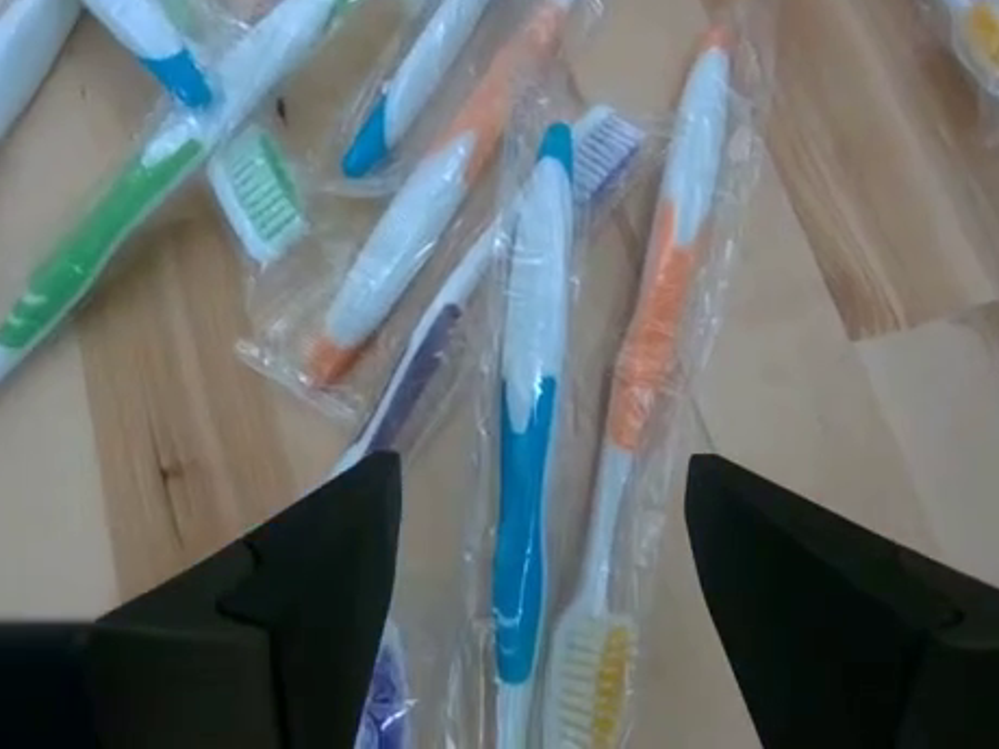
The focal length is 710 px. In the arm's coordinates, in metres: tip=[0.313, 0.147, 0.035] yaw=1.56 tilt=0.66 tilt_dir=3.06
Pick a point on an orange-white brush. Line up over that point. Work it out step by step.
Orange-white brush: at (654, 381)
Where the gripper would land: (520, 503)
Error right in the picture ~ 0.033 m
Error up in the picture ~ 0.029 m
Picture right, in the arm's axes = (cos(yaw), sin(yaw)) = (cos(1.56), sin(1.56)) = (0.011, 1.000)
Picture up, in the arm's axes = (-sin(yaw), cos(yaw)) = (-1.000, 0.011)
Move = error right * picture right + error up * picture up = 0.033 * (0.011, 1.000) + 0.029 * (-1.000, 0.011) = (-0.029, 0.033) m
Target = tip + move = (0.313, 0.147) + (-0.029, 0.033) = (0.284, 0.180) m
Length of the move = sqrt((-0.029)**2 + 0.033**2) = 0.044 m
Already lined up (within 0.02 m)? 0.044 >= 0.02, so no
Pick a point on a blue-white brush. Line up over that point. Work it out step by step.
Blue-white brush: at (522, 402)
Where the gripper would land: (520, 503)
Error right in the picture ~ 0.000 m
Error up in the picture ~ 0.021 m
Picture right, in the arm's axes = (cos(yaw), sin(yaw)) = (cos(1.56), sin(1.56)) = (0.011, 1.000)
Picture up, in the arm's axes = (-sin(yaw), cos(yaw)) = (-1.000, 0.011)
Move = error right * picture right + error up * picture up = 0.000 * (0.011, 1.000) + 0.021 * (-1.000, 0.011) = (-0.021, 0.000) m
Target = tip + move = (0.313, 0.147) + (-0.021, 0.000) = (0.292, 0.147) m
Length of the move = sqrt((-0.021)**2 + 0.000**2) = 0.021 m
Already lined up (within 0.02 m)? 0.021 >= 0.02, so no
